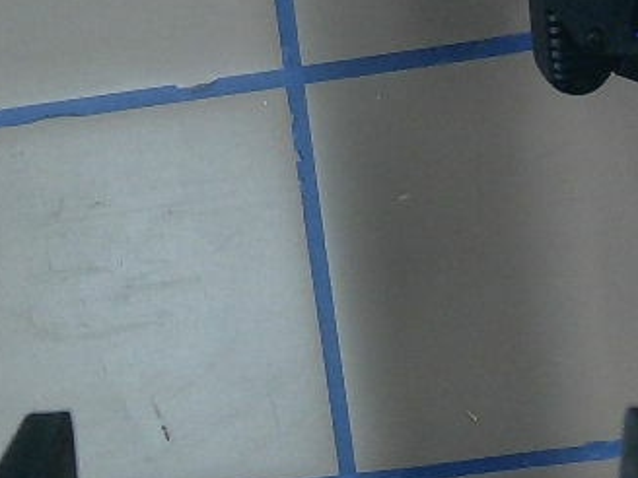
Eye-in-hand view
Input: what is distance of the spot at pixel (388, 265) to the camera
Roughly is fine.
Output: around 51 cm
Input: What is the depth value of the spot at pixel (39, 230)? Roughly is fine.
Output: around 51 cm
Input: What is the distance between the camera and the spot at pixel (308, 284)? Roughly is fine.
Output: around 52 cm
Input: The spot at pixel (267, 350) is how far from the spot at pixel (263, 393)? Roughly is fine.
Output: around 3 cm
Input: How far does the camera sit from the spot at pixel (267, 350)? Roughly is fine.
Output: around 53 cm
